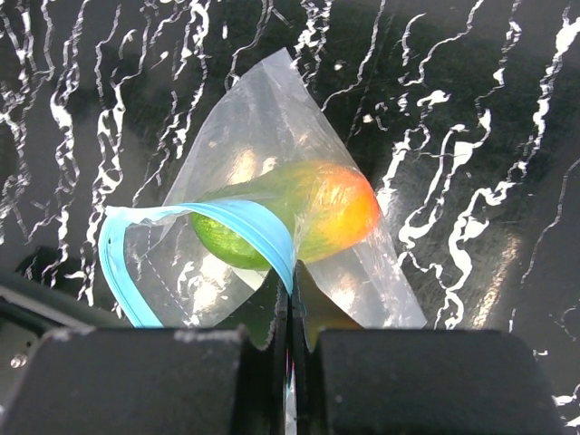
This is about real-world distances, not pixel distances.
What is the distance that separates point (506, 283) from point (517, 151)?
106 millimetres

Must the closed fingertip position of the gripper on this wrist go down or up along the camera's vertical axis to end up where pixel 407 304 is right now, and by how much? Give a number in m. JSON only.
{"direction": "down", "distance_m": 0.053}

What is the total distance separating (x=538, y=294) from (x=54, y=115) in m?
0.464

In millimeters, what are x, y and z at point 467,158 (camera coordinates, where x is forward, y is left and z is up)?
(281, -138, 50)

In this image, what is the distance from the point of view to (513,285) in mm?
287

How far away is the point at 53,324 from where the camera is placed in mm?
375

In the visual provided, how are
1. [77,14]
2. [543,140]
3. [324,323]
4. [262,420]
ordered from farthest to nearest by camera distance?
[77,14], [543,140], [324,323], [262,420]

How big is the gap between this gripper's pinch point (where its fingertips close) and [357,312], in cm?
18.6

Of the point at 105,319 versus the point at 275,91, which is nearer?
the point at 275,91

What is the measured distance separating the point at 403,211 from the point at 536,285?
12.1cm

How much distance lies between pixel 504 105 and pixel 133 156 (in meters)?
0.320

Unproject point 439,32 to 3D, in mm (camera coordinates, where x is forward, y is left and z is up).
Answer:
(273, -113, 147)

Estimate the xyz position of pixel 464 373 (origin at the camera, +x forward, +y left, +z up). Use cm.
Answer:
(3.1, -1.5, -1.3)

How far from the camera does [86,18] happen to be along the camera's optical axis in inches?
12.70

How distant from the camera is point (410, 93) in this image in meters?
0.282

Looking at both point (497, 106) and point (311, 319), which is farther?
point (497, 106)

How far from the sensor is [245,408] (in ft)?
0.138

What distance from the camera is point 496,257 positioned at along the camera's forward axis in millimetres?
287

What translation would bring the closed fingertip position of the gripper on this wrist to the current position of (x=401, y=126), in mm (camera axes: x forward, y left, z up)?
(138, -89, 96)

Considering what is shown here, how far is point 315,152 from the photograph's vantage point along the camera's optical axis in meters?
0.308

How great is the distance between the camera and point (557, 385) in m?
0.291

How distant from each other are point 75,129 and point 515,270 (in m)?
0.415

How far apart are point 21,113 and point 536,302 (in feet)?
1.650

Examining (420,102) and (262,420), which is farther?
(420,102)

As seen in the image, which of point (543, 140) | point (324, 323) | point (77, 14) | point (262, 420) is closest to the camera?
point (262, 420)

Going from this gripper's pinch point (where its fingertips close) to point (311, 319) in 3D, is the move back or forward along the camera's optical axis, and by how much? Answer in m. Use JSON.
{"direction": "back", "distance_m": 0.065}

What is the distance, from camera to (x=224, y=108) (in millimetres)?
312
